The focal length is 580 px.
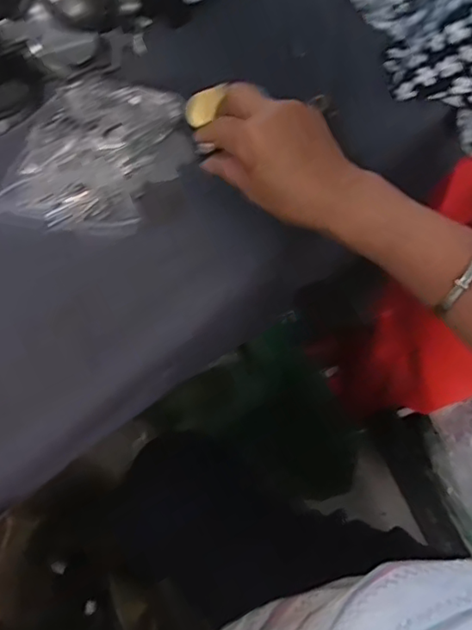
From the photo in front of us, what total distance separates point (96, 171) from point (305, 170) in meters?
0.162

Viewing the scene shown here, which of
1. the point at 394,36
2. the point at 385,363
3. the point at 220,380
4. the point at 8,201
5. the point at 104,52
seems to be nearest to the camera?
the point at 8,201

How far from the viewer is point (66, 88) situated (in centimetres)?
47.4

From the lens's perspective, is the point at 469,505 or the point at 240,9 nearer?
the point at 240,9

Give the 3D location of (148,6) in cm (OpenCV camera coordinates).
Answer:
(-7.8, -27.6, 50.9)

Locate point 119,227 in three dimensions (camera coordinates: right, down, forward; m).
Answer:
(-0.085, -0.064, 0.420)

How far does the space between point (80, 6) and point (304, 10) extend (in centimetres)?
21.6

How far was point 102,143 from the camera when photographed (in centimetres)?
44.0

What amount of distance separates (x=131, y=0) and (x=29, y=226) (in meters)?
0.203

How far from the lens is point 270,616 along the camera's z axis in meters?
0.363

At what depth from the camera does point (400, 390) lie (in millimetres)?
852

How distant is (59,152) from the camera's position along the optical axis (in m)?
0.439

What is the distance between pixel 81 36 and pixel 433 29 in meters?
0.287

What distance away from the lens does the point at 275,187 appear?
389 millimetres

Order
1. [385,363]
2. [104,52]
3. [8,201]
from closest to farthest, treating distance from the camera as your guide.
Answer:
[8,201] → [104,52] → [385,363]

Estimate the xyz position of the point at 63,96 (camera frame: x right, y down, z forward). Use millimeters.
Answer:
(-141, -177, 462)

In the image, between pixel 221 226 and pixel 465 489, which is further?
pixel 465 489

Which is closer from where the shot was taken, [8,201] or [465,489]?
[8,201]

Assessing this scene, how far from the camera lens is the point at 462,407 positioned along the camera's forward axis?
76.8 centimetres

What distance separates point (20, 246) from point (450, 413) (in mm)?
590

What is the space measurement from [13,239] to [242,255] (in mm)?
171

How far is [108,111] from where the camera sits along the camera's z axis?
1.488 feet

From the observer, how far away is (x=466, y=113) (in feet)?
1.686
